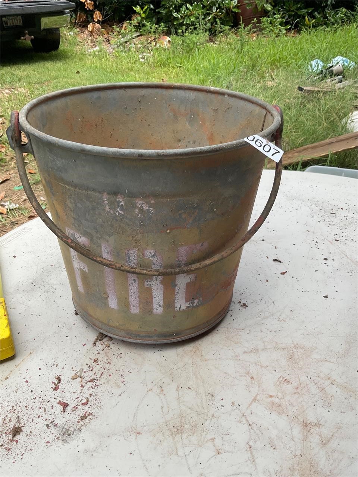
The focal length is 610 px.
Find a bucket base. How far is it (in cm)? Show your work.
Pixel: (153, 337)
Edge pixels: (79, 315), (216, 323)
Apparent size = √((216 − 79)² + (323 − 315)²) = 137 px
Physical size ≈ 18.1 cm
Depth = focal length × physical size / apparent size = 610 × 18.1 / 137 = 80.6 cm
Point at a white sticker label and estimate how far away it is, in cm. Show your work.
Pixel: (265, 147)
Edge pixels: (245, 137), (281, 157)
Apparent size = √((281 − 245)² + (157 − 137)²) = 41 px
Physical size ≈ 4.4 cm
Depth = focal length × physical size / apparent size = 610 × 4.4 / 41 = 65.5 cm
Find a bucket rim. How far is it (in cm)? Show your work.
Pixel: (144, 152)
Edge pixels: (20, 124), (280, 124)
Apparent size = 280 − 20 = 260 px
Physical size ≈ 27.5 cm
Depth = focal length × physical size / apparent size = 610 × 27.5 / 260 = 64.5 cm
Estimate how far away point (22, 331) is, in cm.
82.4
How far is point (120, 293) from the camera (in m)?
0.759
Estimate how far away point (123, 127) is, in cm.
91.7
